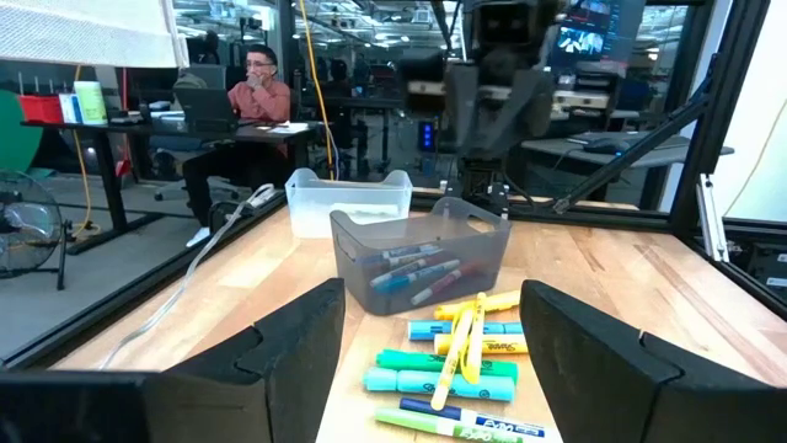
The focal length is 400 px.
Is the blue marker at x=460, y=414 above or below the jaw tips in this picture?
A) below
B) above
A
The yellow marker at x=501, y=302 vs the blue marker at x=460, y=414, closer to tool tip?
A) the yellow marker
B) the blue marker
B
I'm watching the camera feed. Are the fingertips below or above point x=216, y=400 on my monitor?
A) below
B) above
B
